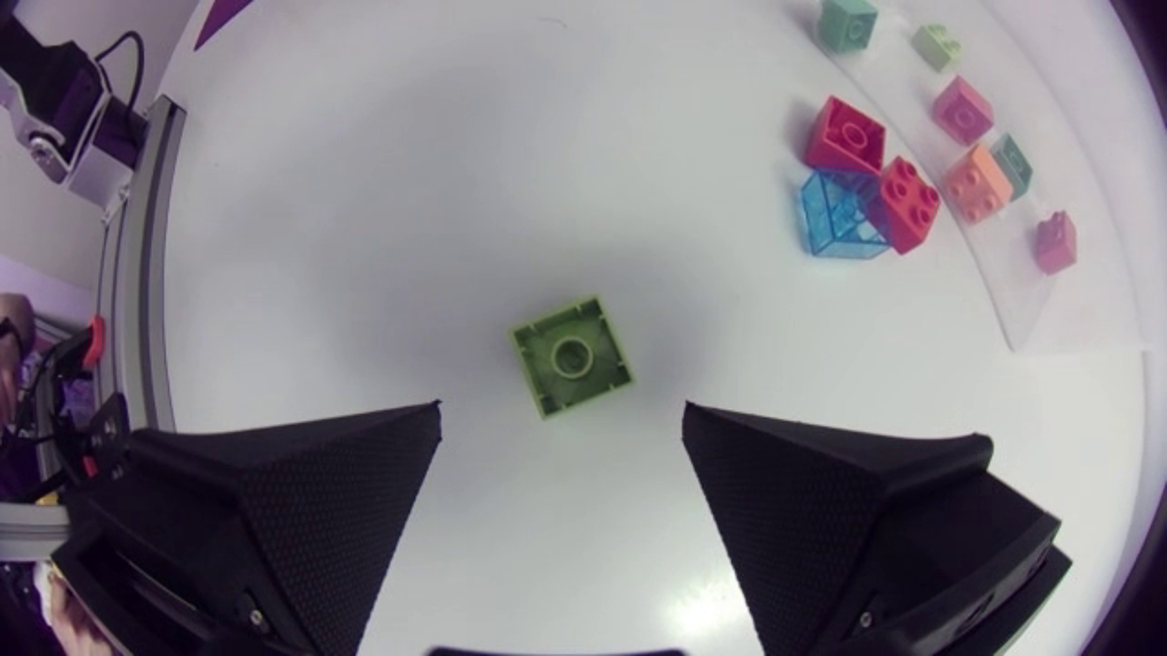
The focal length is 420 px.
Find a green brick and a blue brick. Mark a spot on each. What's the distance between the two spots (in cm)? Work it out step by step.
Green brick: pixel (566, 345), depth ~ 13.4 cm
Blue brick: pixel (841, 192), depth ~ 13.2 cm
Difference across the image ~ 12.2 cm
Depth difference = 13.4 - 13.2 = 0.2 cm
Distance = sqrt(difference across the image**2 + depth difference**2) = sqrt(12.2**2 + 0.2**2) = 12.2 cm
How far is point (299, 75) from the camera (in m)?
0.21
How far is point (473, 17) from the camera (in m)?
0.20
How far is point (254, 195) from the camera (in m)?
0.19
